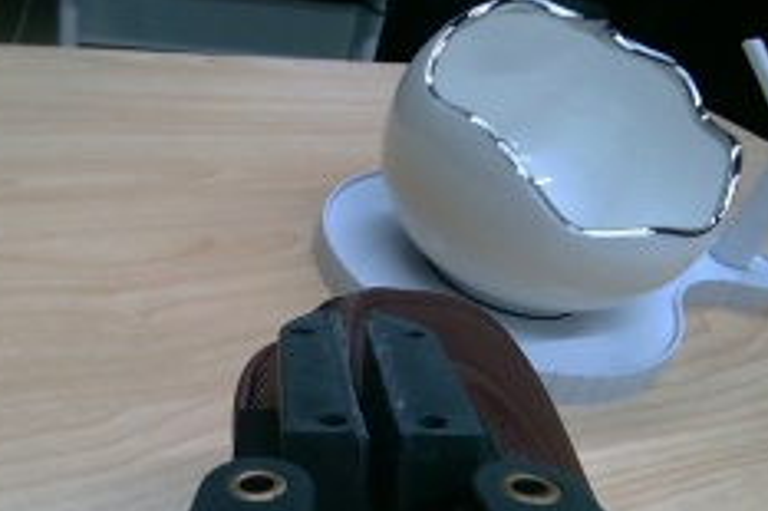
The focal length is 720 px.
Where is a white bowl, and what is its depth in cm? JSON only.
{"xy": [565, 159], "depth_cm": 32.5}
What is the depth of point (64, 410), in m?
0.23
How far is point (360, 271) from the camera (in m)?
0.30
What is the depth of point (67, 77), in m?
0.43
